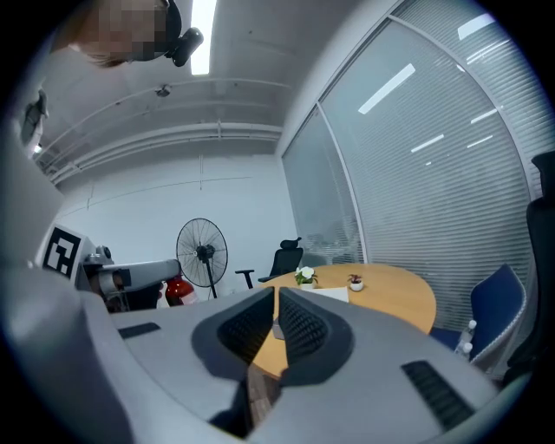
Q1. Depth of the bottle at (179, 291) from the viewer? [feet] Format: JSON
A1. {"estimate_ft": 0.5}

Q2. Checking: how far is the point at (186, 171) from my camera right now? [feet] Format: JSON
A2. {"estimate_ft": 6.0}

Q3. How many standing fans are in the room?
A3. One fan

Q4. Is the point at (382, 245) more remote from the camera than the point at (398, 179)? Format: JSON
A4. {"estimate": true}

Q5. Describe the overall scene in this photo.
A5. This is a wide-angle view of an indoor workspace with white walls, exposed ceiling pipes and large windows with blinds. A round wooden table with small potted plants stands near a black office chair and a blue chair, and a large fan stands by the far wall. Dark gripper fingers are in the foreground, and part of a person's head is visible at the top left.

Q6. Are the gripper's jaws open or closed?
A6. The gripper's jaws look slightly open, with a narrow gap between them.

